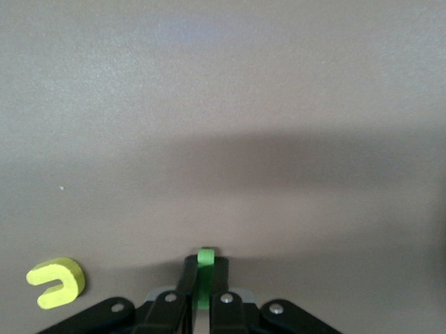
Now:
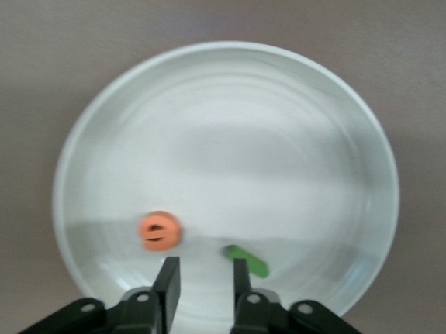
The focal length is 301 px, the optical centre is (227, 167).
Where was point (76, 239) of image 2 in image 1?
out of view
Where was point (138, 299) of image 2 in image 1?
on the gripper
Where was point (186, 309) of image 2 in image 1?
out of view
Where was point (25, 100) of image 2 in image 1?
[420, 137]
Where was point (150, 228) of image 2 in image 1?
out of view
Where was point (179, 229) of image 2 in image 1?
out of view
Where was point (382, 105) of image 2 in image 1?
out of view
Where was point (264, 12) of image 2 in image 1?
out of view
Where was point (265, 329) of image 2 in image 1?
on the gripper
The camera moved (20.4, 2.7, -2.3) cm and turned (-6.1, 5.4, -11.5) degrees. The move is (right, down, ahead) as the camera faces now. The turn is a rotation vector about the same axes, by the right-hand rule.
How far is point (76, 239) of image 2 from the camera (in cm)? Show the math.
Match in image 1: out of view, so can't triangulate
Estimated depth: about 17.7 cm
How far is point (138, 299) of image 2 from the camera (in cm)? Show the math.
Match in image 1: it moves with the camera, so can't triangulate
Estimated depth: about 11.4 cm
